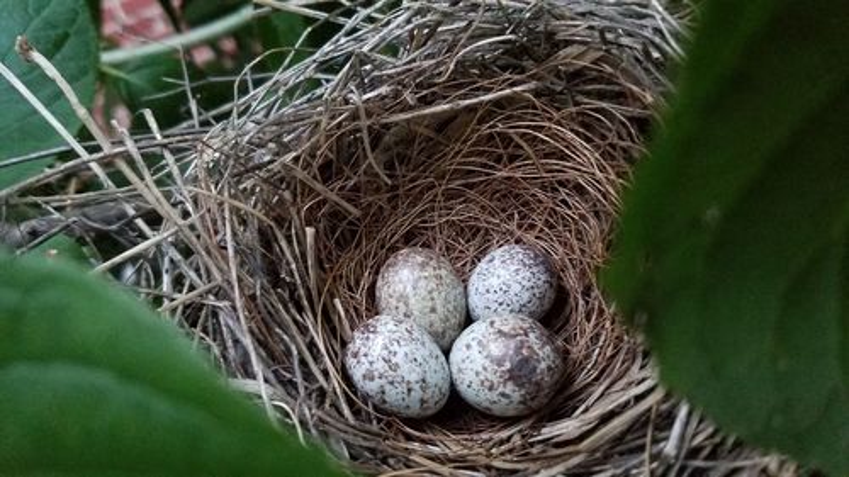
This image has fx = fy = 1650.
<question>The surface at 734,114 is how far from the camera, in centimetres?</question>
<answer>Depth: 17.0 cm.</answer>
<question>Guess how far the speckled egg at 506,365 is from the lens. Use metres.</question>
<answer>Around 0.287 m.</answer>
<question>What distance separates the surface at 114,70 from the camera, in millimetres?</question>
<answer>That's 335 mm.</answer>
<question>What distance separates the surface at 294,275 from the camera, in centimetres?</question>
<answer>Approximately 29.3 cm.</answer>
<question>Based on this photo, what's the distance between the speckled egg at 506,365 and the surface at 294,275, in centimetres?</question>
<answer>Around 4.1 cm.</answer>
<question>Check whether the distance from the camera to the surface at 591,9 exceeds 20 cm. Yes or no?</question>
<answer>yes</answer>
